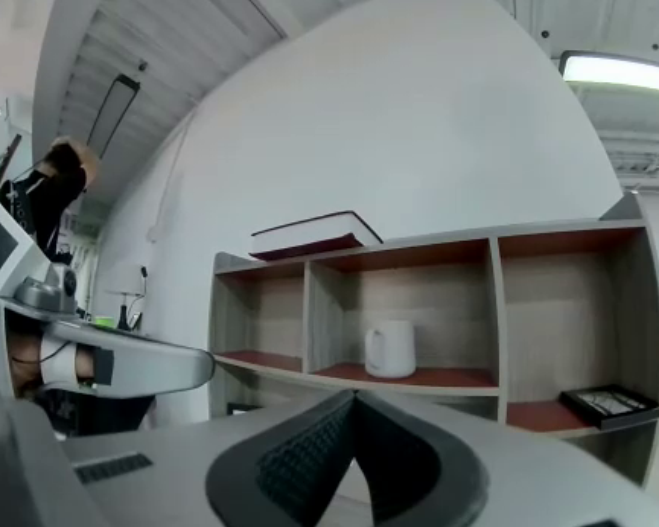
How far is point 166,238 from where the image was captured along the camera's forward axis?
1.163 metres

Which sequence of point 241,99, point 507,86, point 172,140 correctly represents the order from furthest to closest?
point 172,140
point 241,99
point 507,86

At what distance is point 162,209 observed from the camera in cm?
133.4

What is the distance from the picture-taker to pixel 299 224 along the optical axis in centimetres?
39.8

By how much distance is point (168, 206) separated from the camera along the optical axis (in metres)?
1.280

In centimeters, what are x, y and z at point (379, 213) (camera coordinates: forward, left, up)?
(51.5, -11.3, 11.5)

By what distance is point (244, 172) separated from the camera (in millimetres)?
875

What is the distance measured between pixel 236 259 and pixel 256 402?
15.94 inches

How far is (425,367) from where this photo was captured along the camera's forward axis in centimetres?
37.9

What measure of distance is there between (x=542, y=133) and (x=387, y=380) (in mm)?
610

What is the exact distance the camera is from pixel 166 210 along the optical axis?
50.21 inches

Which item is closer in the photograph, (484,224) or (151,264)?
(484,224)

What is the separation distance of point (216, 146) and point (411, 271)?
1188 mm

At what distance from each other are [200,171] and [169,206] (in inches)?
13.03

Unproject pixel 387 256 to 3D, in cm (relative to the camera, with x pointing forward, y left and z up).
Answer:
(38.3, -9.8, 1.2)

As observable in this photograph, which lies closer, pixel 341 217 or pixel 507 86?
pixel 341 217

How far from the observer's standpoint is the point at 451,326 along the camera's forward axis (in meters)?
0.379

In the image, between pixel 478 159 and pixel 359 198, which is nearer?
pixel 478 159

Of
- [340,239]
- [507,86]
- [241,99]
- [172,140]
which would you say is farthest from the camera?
[172,140]

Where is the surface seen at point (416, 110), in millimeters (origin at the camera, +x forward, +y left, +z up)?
(534, -220, 417)

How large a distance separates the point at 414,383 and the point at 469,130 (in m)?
0.555

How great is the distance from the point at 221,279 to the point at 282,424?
589 mm

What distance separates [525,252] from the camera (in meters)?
0.310
